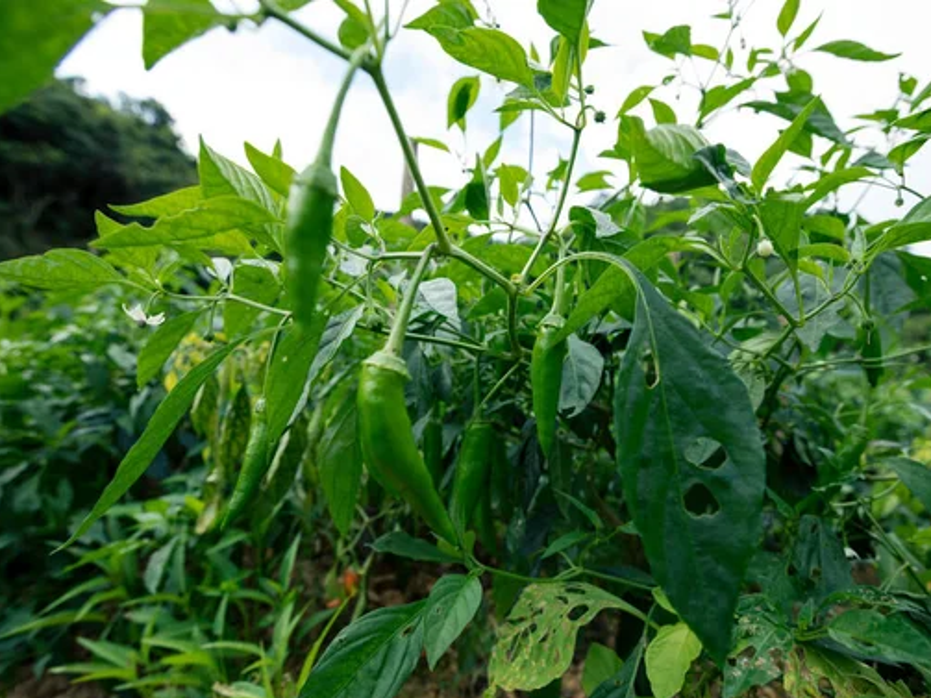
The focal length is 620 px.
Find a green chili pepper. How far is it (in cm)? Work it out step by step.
Location: (397, 441)
Edges: (367, 360), (454, 543)
Apparent size = √((454 − 367)² + (543 − 360)²) = 203 px
True size ≈ 7.3 cm
Depth = focal length × true size ÷ apparent size = 620 × 7.3 ÷ 203 = 22.3 cm
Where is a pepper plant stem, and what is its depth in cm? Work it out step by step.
Location: (408, 306)
Edges: (391, 352), (432, 245)
Apparent size = √((432 − 391)² + (352 − 245)²) = 115 px
True size ≈ 4.1 cm
Depth = focal length × true size ÷ apparent size = 620 × 4.1 ÷ 115 = 22.1 cm
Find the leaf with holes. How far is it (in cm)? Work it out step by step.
Location: (689, 463)
Edges: (645, 278), (722, 656)
Apparent size = √((722 − 645)² + (656 − 278)²) = 386 px
True size ≈ 12.1 cm
Depth = focal length × true size ÷ apparent size = 620 × 12.1 ÷ 386 = 19.4 cm
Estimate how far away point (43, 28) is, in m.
0.141
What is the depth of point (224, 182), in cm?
23.2
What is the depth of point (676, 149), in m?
0.231
